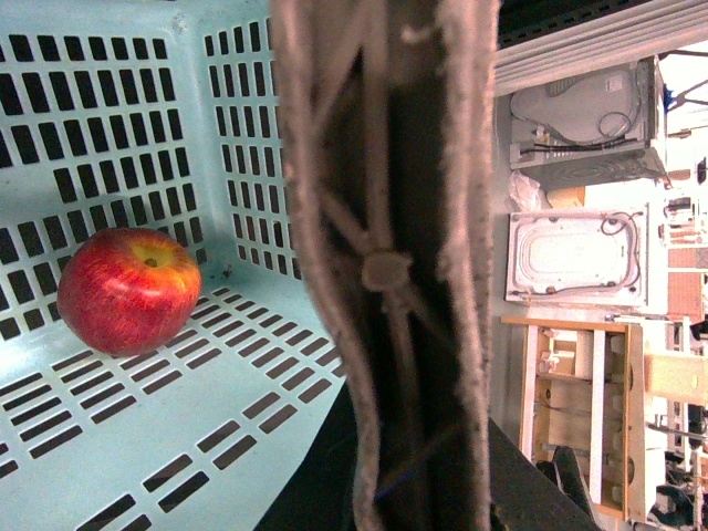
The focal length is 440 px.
(1) Would the apple at pixel (128, 289) be farther from the viewpoint than pixel (340, 341)? True or false?
Solution: true
(2) Range to the basket at pixel (133, 443)?
Solution: Roughly 9.2 in from the viewpoint.
(3) Can you measure the basket at pixel (133, 443) to pixel (617, 23)?
Solution: Around 32.3 in, point to point.
